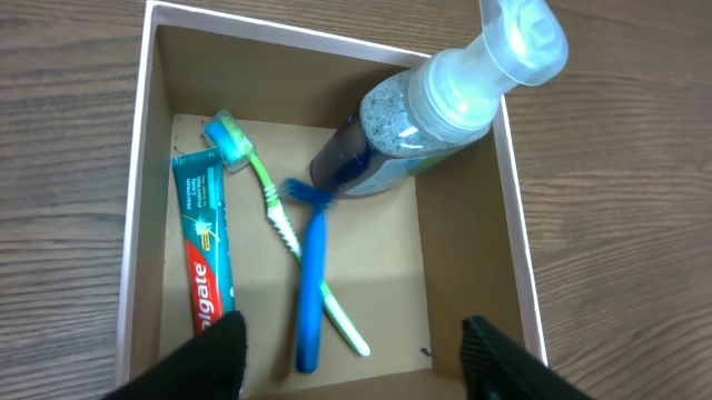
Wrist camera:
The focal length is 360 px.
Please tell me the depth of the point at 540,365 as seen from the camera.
From the lens, the point at 540,365 is about 6.7 cm away.
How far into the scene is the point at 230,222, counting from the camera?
Looking through the camera, the point at 230,222 is about 23.5 cm away.
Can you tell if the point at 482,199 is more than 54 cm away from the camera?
No
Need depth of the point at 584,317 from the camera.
Along the camera's viewing axis, the point at 584,317 is 33.4 cm out.
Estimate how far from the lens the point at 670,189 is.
The point at 670,189 has a depth from the camera of 43.2 cm.
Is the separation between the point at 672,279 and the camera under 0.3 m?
No
